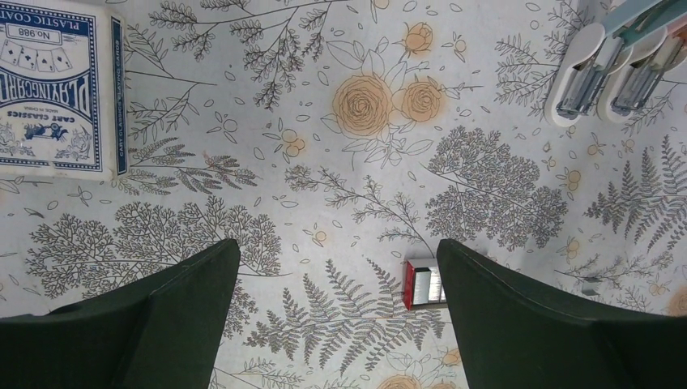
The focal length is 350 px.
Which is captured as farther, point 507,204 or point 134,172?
point 507,204

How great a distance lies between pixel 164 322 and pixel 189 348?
18mm

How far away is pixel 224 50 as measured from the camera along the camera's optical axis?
0.205 m

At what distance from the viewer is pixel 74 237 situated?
0.709 ft

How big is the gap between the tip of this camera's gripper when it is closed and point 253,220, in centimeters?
10.3

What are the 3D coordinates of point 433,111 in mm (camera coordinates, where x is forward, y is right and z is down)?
(238, 61, -59)

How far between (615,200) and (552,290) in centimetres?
26.0

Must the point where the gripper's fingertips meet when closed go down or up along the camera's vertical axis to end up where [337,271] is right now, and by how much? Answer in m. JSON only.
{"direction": "down", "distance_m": 0.034}

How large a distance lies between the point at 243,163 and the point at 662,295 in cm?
38.9

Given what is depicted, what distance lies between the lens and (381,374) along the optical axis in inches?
11.22

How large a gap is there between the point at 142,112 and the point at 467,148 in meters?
0.213

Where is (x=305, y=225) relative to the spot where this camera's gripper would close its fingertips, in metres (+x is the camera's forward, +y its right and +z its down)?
(0.092, -0.026, 0.000)

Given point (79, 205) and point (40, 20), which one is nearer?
point (40, 20)

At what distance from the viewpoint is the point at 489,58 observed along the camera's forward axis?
23.5 cm

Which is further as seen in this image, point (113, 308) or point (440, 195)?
point (440, 195)

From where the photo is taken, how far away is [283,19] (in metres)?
0.207

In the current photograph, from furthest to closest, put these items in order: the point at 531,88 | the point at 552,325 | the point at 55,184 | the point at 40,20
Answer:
1. the point at 531,88
2. the point at 55,184
3. the point at 40,20
4. the point at 552,325

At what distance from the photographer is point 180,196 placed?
22.1 cm

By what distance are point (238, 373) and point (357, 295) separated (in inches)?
4.22

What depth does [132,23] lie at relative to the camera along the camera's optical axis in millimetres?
193

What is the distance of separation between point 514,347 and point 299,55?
0.192 meters

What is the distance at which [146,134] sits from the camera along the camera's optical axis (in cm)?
20.9

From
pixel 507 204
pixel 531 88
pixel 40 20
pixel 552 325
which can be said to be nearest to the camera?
pixel 552 325

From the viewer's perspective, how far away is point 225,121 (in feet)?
0.706

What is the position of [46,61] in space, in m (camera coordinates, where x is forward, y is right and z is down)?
(0.175, -0.151, -0.069)

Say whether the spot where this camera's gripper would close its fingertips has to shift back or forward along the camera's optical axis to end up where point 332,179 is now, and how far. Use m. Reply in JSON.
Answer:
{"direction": "forward", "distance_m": 0.087}

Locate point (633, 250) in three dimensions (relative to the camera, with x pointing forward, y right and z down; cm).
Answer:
(30.1, 25.2, 4.6)
